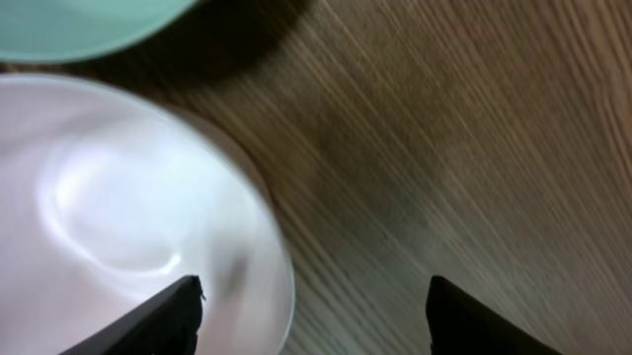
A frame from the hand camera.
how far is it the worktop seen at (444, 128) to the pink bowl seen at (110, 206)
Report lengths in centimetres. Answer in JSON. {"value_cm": 14}
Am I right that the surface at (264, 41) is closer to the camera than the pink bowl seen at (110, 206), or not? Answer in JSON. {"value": true}
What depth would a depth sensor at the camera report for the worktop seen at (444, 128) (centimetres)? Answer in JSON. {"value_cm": 13}
